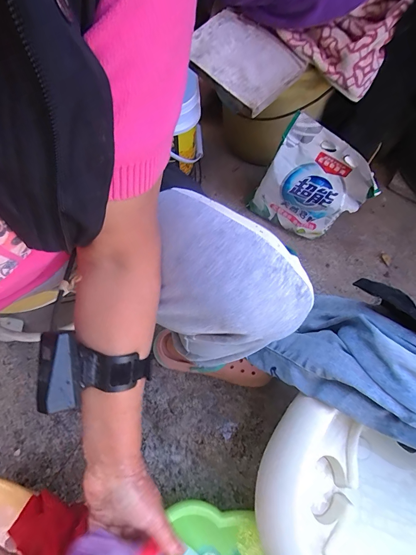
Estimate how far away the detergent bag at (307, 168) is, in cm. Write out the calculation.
Opposite edges: (344, 141), (296, 234)
Real size ≈ 23.0 cm
Apparent size = √((344 − 296)² + (234 − 141)²) = 105 px
Focal length ≈ 320 px
Depth = focal length × real size ÷ apparent size = 320 × 23.0 ÷ 105 = 70.1 cm
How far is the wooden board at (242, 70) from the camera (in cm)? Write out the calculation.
Opposite edges: (207, 21), (276, 99)
Real size ≈ 19.0 cm
Apparent size = √((276 − 207)² + (99 − 21)²) = 104 px
Depth = focal length × real size ÷ apparent size = 320 × 19.0 ÷ 104 = 58.5 cm
